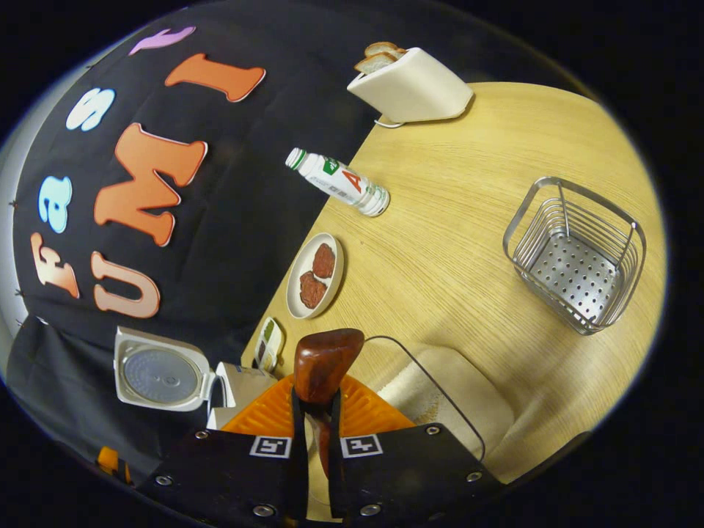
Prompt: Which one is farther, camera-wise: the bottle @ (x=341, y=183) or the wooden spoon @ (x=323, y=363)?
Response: The bottle.

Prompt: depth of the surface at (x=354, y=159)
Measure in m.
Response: About 0.588 m.

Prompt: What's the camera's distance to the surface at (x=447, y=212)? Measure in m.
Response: About 0.292 m.

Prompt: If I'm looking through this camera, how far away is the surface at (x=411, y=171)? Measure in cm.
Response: About 37.7 cm.

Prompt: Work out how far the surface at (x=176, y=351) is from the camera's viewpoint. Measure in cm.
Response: About 34.9 cm.

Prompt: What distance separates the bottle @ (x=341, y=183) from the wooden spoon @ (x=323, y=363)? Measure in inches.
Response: About 12.4 in.

